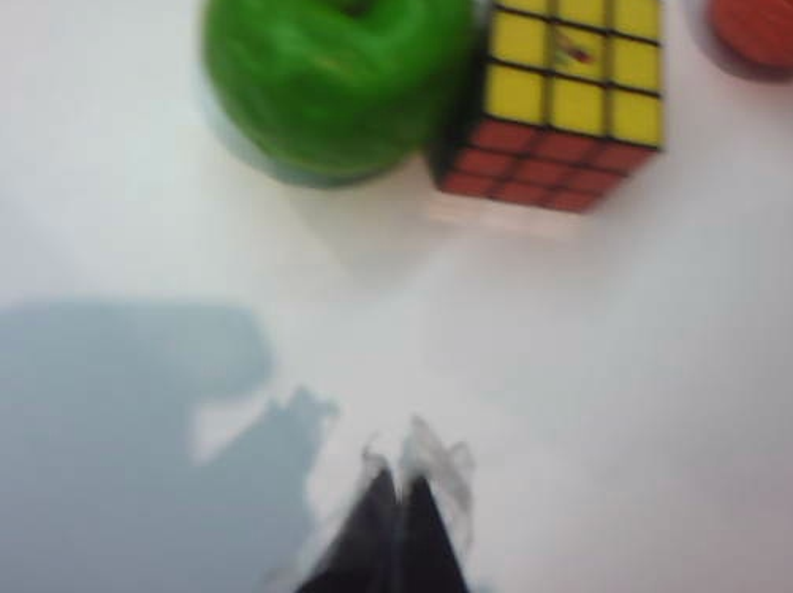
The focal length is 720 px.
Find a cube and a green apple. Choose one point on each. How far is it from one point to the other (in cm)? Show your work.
Cube: pixel (557, 117), depth ≈ 20.6 cm
Green apple: pixel (339, 15), depth ≈ 19.0 cm
Gap in the image plane ≈ 6.5 cm
Depth gap = 20.6 − 19.0 = 1.6 cm
Straight-line distance = √(gap in the image plane² + depth gap²) = √(6.5² + 1.6²) = 6.7 cm
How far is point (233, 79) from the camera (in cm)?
19.0
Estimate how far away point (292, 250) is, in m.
0.232
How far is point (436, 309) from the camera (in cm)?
23.8
